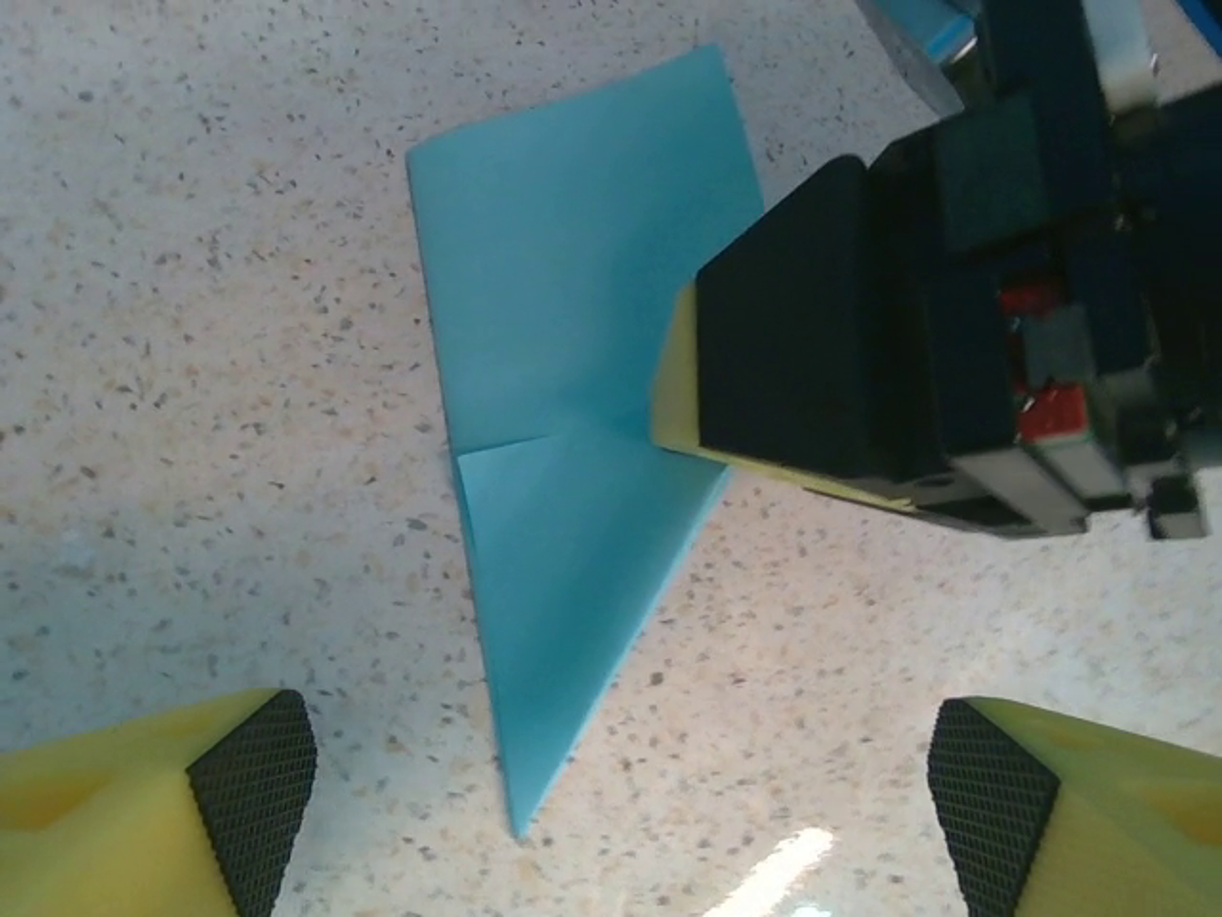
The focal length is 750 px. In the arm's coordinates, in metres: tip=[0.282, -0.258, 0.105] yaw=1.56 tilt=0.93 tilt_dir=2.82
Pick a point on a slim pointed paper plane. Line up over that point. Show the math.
Slim pointed paper plane: pixel (554, 383)
Going straight down, the gripper lands at: (471, 746)
Error right in the image ≈ 0.016 m
Error up in the image ≈ 0.098 m
Image right, in the arm's axes = (cos(yaw), sin(yaw)) = (cos(1.56), sin(1.56)) = (0.011, 1.000)
Image up, in the arm's axes = (-sin(yaw), cos(yaw)) = (-1.000, 0.011)
Move = error right × image right + error up × image up = 0.016 × (0.011, 1.000) + 0.098 × (-1.000, 0.011) = (-0.098, 0.017) m
Target = tip + move = (0.282, -0.258) + (-0.098, 0.017) = (0.184, -0.241) m
Distance to move = √((-0.098)² + 0.017²) = 0.099 m
Lined up before the move (within 0.02 m)? 0.099 ≥ 0.02, so no
